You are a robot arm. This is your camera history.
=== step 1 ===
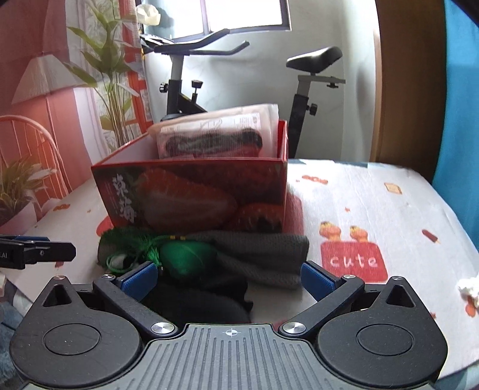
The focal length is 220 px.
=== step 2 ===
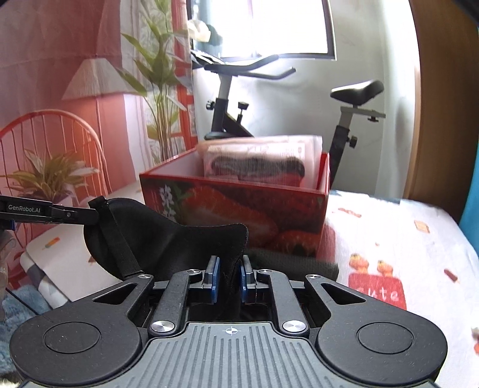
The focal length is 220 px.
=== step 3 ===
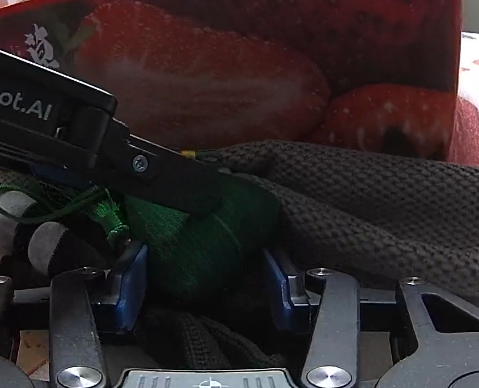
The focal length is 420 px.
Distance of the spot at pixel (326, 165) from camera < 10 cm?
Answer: no
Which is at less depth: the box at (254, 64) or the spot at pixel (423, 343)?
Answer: spot at pixel (423, 343)
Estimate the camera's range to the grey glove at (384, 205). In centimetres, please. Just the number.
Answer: 16.6
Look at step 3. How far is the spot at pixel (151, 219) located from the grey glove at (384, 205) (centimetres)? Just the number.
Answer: 9.2
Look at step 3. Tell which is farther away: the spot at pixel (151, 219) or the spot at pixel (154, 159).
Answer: spot at pixel (151, 219)
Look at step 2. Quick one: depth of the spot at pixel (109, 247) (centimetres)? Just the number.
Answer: 16.9
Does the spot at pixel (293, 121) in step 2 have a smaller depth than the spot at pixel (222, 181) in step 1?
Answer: no
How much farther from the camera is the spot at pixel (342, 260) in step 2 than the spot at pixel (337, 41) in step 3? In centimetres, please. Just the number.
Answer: 14.8
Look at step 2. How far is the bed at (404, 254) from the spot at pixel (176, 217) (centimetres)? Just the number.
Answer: 40.9
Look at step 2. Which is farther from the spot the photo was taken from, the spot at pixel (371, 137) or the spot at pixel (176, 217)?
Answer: spot at pixel (371, 137)
